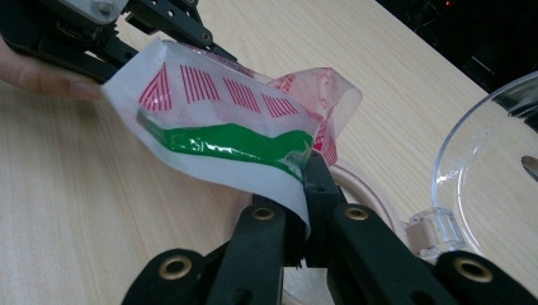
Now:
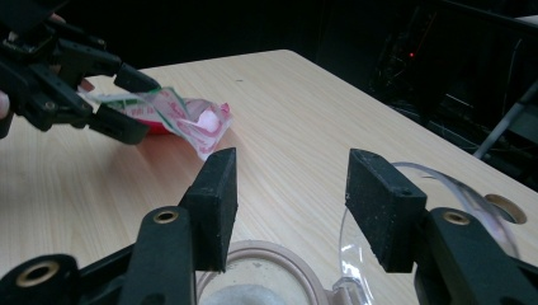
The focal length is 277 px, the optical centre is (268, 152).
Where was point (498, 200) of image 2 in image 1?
[532, 162]
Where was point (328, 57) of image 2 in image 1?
out of view
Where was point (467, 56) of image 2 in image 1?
[512, 13]
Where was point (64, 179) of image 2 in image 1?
hidden
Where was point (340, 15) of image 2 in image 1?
out of view
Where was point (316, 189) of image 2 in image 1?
[352, 121]
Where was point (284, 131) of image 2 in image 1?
[320, 53]
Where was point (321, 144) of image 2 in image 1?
[359, 74]
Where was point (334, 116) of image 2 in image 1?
[374, 46]
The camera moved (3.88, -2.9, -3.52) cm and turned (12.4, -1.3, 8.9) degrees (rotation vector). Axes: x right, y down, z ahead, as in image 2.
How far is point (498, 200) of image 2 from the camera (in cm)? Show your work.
Match in image 1: (532, 162)
Lens distortion: small
Corrected for the turn = (532, 162) rotated by (-12.4, 1.3, -8.9) degrees = (552, 180)
Shift in x = 552 - 498 = 54 px
Pixels from centre = 552 - 268 = 284 px
Depth = (focal length × move right - pixels from centre × move ahead) / shift = (277 × 3.88 - 284 × (-3.52)) / 54 = (1074.76 - (-999.68)) / 54 = 2074.44 / 54 = 38.4 cm
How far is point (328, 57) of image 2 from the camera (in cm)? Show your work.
Match in image 1: out of view, so can't triangulate
Depth ≈ 159.3 cm
